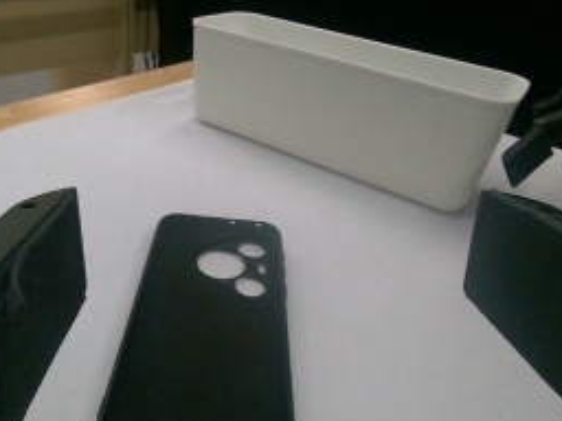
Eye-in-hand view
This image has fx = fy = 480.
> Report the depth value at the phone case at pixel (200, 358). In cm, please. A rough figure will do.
Roughly 22 cm.
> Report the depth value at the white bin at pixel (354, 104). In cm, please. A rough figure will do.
Roughly 38 cm.
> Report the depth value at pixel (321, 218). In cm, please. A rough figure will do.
Roughly 35 cm.
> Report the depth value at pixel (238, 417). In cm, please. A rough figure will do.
Roughly 20 cm.
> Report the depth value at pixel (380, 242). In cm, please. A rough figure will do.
Roughly 34 cm.
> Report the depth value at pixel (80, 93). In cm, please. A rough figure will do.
Roughly 55 cm.
